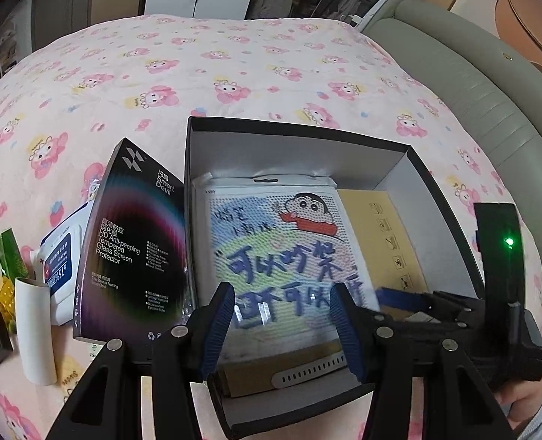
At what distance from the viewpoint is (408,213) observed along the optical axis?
0.976 ft

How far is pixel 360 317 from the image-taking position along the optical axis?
3.32 inches

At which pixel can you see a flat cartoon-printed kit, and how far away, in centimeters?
(278,251), 21.3 centimeters

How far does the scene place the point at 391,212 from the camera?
0.313m

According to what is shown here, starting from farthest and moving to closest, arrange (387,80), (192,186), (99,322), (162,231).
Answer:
(387,80) → (192,186) → (162,231) → (99,322)

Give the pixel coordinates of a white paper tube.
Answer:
(36, 330)

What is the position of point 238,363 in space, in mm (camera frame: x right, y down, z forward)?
(-27, 115, 158)

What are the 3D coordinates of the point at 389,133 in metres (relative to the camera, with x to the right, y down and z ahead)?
(0.252, -0.189, 0.426)

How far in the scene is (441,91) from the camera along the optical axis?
56.6cm

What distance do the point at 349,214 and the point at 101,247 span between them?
26.8 cm

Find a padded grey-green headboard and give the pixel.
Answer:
(481, 101)

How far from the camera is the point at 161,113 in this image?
306mm

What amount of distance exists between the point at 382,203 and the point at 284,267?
20.2 centimetres

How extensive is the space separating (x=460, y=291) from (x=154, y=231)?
35.1 centimetres

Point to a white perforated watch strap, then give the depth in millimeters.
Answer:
(312, 369), 171 millimeters

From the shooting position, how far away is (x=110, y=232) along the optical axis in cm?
14.1

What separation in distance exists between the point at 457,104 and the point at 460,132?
15.9cm

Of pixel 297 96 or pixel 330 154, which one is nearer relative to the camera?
pixel 330 154

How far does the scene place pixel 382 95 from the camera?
0.488m

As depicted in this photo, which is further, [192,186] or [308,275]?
[192,186]

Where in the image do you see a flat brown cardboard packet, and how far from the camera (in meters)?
(385, 228), 0.290 meters

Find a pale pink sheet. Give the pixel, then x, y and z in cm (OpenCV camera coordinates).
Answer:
(214, 78), at (-11.9, -29.4, 40.6)

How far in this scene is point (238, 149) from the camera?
22.8 cm
